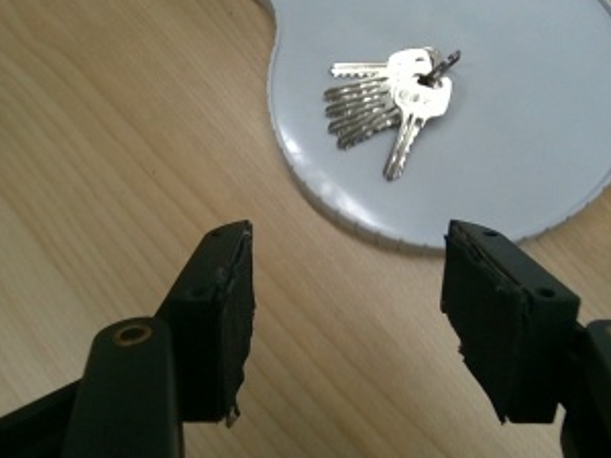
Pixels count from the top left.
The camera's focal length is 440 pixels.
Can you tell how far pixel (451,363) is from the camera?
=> About 182 mm
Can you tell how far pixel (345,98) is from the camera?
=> About 210 mm
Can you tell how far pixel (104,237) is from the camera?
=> About 220 mm
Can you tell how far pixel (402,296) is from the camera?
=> About 192 mm
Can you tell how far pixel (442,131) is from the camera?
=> About 201 mm
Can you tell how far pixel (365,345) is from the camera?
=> About 189 mm
